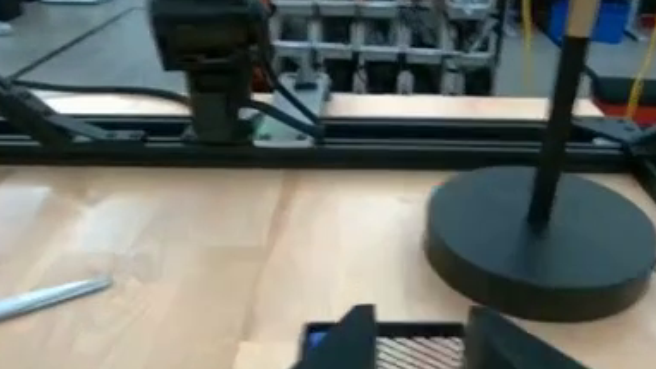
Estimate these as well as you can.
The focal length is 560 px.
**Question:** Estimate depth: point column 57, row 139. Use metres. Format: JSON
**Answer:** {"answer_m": 0.492}

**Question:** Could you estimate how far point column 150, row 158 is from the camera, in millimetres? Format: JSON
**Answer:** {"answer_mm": 494}

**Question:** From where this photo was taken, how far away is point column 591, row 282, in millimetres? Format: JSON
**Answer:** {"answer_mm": 300}

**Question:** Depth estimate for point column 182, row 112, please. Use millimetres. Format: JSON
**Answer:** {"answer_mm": 603}

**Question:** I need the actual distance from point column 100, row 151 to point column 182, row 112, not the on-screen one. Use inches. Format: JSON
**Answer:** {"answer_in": 4.9}

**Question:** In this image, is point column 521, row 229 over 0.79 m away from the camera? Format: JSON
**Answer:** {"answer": false}

